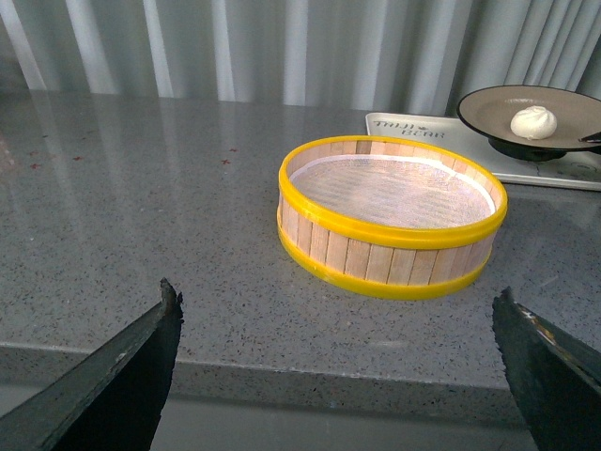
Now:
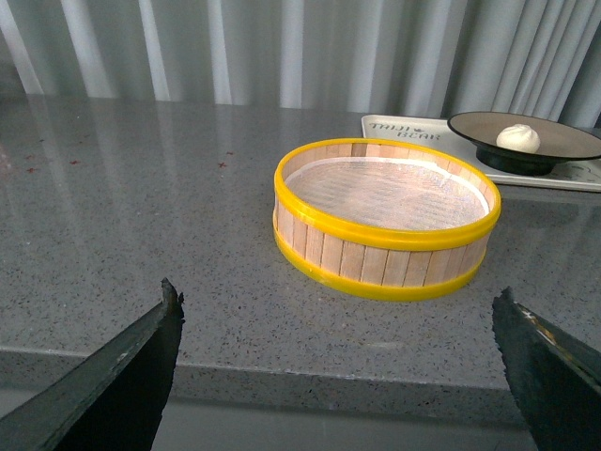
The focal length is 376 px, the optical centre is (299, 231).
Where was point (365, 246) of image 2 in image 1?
[371, 244]
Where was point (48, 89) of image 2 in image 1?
[51, 85]
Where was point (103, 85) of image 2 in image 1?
[106, 81]
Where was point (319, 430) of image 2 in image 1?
[323, 429]
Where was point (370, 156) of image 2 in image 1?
[375, 154]
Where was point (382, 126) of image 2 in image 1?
[386, 124]
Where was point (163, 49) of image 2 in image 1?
[167, 45]
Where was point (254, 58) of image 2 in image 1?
[257, 55]
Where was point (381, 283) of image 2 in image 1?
[386, 281]
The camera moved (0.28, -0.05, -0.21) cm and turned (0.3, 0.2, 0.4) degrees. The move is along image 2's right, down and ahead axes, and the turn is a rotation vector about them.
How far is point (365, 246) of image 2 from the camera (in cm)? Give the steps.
Match in image 1: (371, 244)
Lens distortion: small
Corrected for the turn = (371, 244) rotated by (-0.3, -0.2, -0.4) degrees = (370, 245)
Disparity in x = 370 - 365 = 5 px, too small to triangulate
Depth ~ 28.9 cm
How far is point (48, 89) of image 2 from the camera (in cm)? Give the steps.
Match in image 1: (51, 85)
Lens distortion: small
Corrected for the turn = (51, 85) rotated by (-0.3, -0.2, -0.4) degrees = (49, 89)
Disparity in x = 49 - 48 = 1 px, too small to triangulate
Depth ~ 84.1 cm
